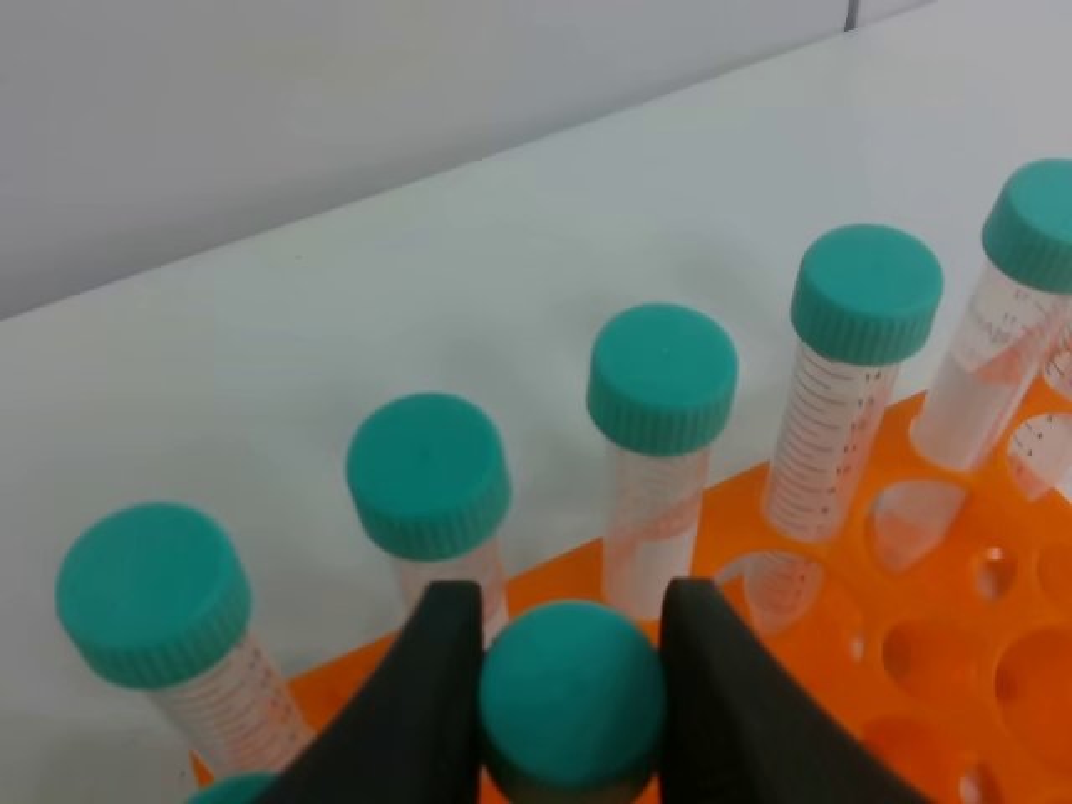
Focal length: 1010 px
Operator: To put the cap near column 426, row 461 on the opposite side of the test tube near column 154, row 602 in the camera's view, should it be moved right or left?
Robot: left
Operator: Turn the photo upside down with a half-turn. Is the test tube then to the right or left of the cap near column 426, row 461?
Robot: right
